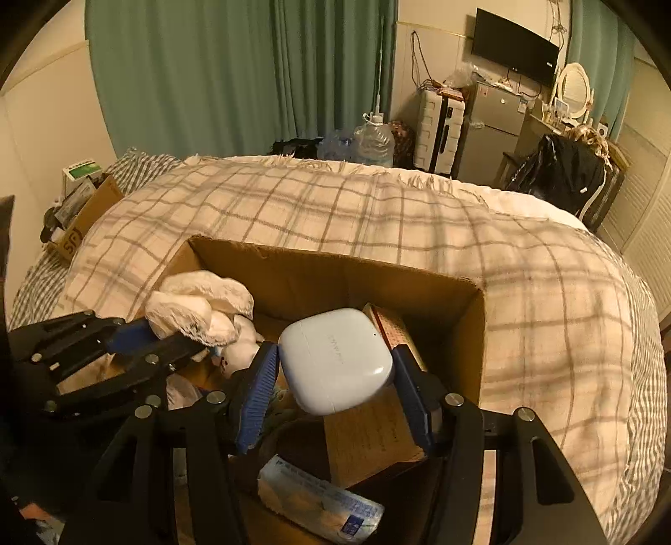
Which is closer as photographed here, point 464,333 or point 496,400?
point 464,333

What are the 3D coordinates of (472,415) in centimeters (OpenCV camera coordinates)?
(4.2, 4.1, 6.4)

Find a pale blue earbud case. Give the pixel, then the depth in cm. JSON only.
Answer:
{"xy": [336, 359], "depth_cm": 10.5}

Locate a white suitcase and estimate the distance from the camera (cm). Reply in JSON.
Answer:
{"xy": [438, 130], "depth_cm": 136.9}

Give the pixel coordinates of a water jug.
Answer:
(375, 141)

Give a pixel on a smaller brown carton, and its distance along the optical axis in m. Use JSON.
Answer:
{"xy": [369, 440], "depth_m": 0.120}

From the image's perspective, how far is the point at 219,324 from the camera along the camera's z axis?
12.9 centimetres

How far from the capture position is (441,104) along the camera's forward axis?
122.0 centimetres

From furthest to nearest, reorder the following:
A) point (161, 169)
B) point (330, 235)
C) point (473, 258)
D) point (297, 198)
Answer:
1. point (161, 169)
2. point (297, 198)
3. point (330, 235)
4. point (473, 258)

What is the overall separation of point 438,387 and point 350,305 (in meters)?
0.106

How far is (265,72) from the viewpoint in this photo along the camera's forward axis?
4.592 ft

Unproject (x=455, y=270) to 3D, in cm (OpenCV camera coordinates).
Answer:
(11.9, -1.1, 23.9)

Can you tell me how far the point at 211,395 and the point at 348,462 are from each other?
0.303 feet

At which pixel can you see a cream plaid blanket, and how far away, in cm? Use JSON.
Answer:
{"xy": [378, 210], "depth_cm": 32.5}

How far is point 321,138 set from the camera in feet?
6.492

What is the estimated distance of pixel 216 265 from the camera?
0.194 meters

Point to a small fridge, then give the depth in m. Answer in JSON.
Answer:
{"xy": [491, 130], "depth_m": 1.273}

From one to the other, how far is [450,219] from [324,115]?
80.11 inches

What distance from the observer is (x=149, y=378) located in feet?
0.289

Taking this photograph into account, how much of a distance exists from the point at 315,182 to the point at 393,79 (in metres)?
1.848

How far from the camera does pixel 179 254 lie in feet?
0.573

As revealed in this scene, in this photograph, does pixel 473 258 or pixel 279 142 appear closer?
pixel 473 258

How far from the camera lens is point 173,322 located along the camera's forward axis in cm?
11.5
